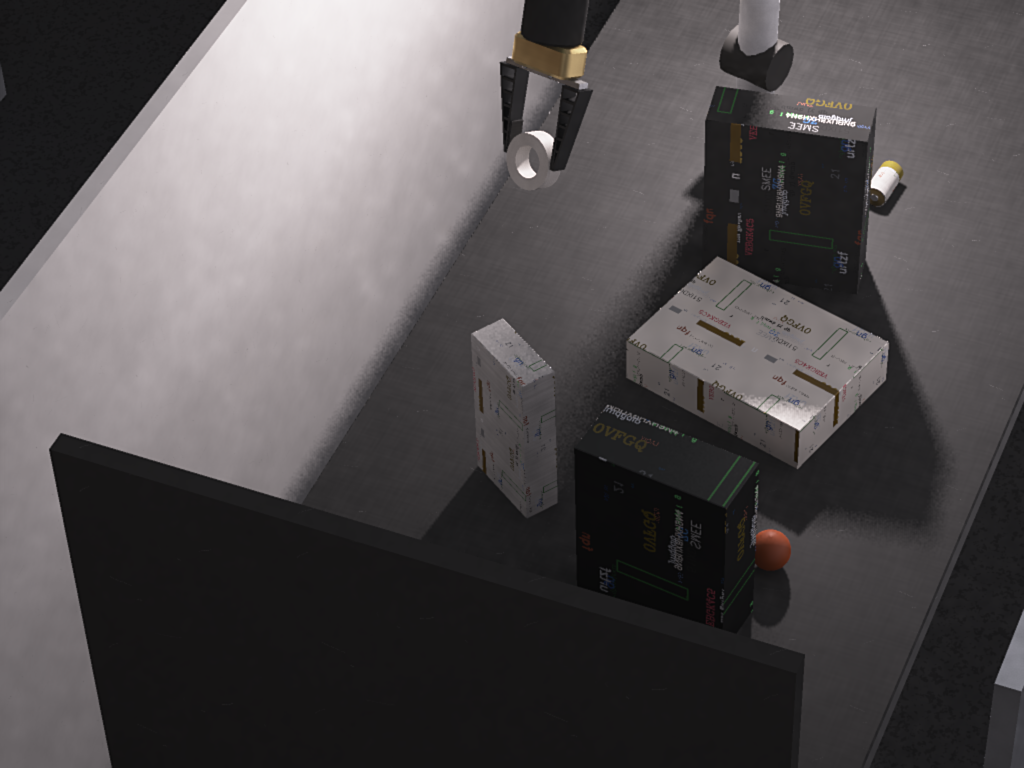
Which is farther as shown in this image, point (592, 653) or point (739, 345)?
point (739, 345)

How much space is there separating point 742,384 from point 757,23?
0.427 meters

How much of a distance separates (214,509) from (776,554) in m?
0.687

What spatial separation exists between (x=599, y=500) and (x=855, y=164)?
506mm

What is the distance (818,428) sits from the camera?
302.0cm

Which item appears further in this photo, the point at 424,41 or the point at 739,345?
the point at 424,41

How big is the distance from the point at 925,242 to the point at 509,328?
1.877 feet

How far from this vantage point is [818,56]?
3482 mm

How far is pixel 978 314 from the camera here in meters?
3.173

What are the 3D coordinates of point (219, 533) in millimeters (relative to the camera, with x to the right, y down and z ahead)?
(-236, 121, 2447)

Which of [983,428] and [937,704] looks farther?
[937,704]

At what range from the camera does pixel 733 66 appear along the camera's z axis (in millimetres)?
3263

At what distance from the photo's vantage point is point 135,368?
3.142 m

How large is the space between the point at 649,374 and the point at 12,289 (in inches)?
25.96

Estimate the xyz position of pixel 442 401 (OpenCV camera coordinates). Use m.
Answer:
(-0.071, 0.018, 3.104)

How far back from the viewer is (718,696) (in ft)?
7.646

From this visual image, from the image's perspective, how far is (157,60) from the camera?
4.546m

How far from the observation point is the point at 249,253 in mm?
3346

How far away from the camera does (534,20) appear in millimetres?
2884

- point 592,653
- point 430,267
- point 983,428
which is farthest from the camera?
point 430,267

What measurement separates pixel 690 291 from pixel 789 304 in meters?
0.103

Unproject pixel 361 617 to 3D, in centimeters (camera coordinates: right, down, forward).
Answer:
(-12.2, 18.9, 244.7)

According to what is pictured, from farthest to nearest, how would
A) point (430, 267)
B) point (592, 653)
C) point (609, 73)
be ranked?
point (430, 267), point (609, 73), point (592, 653)
